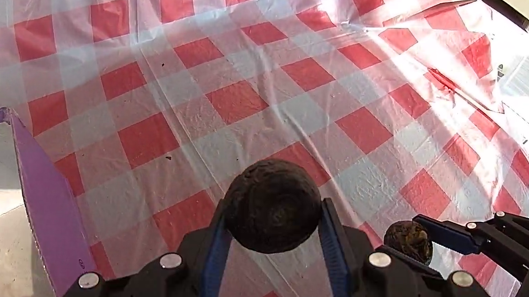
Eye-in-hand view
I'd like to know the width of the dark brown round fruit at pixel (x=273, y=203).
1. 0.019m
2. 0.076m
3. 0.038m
3
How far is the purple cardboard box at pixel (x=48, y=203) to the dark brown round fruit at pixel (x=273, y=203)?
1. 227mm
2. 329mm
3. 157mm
3
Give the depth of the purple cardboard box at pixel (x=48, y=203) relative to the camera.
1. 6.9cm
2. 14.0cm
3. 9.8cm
2
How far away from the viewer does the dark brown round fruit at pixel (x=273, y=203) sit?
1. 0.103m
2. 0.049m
1
